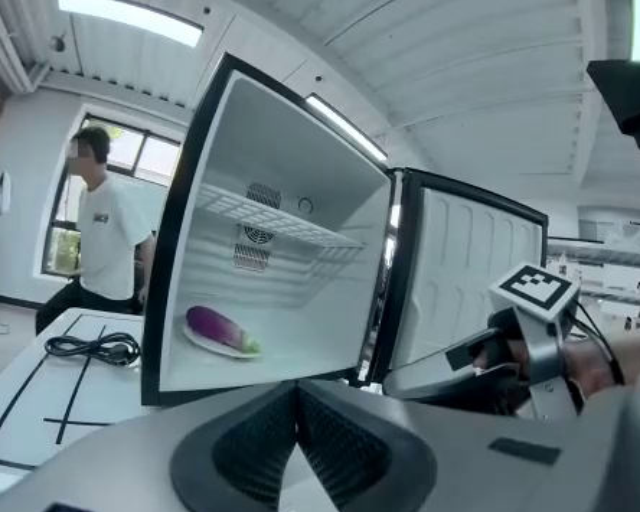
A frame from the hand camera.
What's the z-distance of the surface at x=323, y=173 from the camera? Answer in a sentence. -> The distance from the camera to the surface at x=323, y=173 comes out to 18.8 inches.
what depth is the surface at x=339, y=186 at
Answer in a sentence. -> The estimated depth of the surface at x=339, y=186 from the camera is 20.7 inches.
What depth does the camera see the surface at x=127, y=113 at? Answer in a sentence. -> From the lens, the surface at x=127, y=113 is about 77.6 inches away.
What is the depth value of the surface at x=438, y=230? Answer in a sentence. -> The distance from the camera to the surface at x=438, y=230 comes out to 17.7 inches.
Depth reading at the surface at x=310, y=176? Answer in a sentence. -> The range from the camera to the surface at x=310, y=176 is 19.6 inches.
Who's closer to the camera, the surface at x=271, y=124 or the surface at x=185, y=426? Answer in a sentence. -> Comparing the surface at x=271, y=124 and the surface at x=185, y=426, the smaller distance from the camera belongs to the surface at x=185, y=426.
